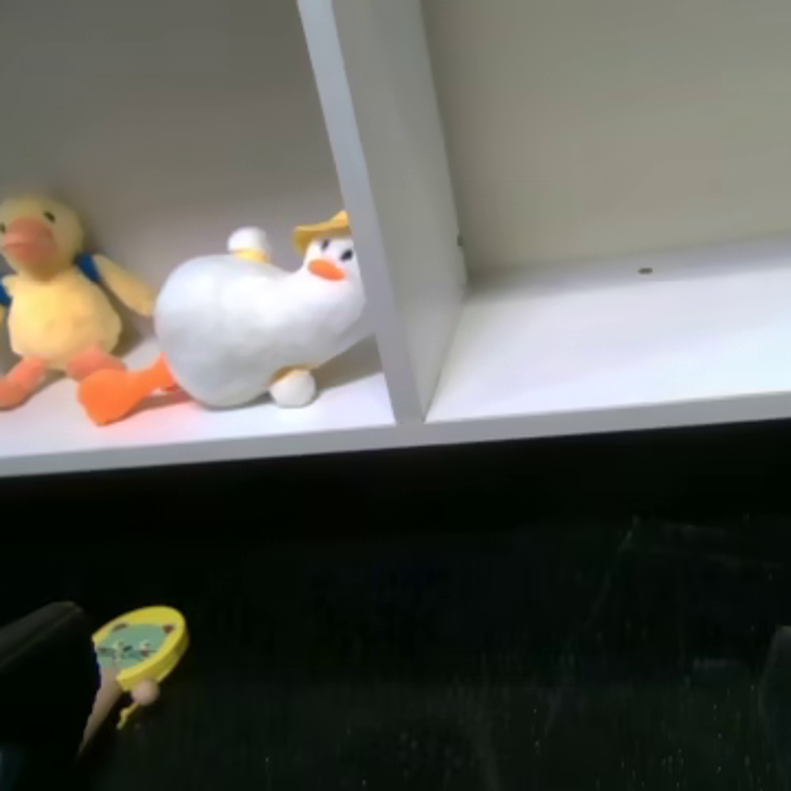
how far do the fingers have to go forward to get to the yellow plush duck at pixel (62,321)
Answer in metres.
approx. 0.332 metres
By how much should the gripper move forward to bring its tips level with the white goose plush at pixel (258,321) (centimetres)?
approx. 24.3 centimetres
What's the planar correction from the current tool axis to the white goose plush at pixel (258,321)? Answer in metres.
left 0.090 metres and down 0.054 metres
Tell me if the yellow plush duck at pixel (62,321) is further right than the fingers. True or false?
false
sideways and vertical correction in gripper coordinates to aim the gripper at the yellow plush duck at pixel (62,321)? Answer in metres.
left 0.236 metres and down 0.091 metres
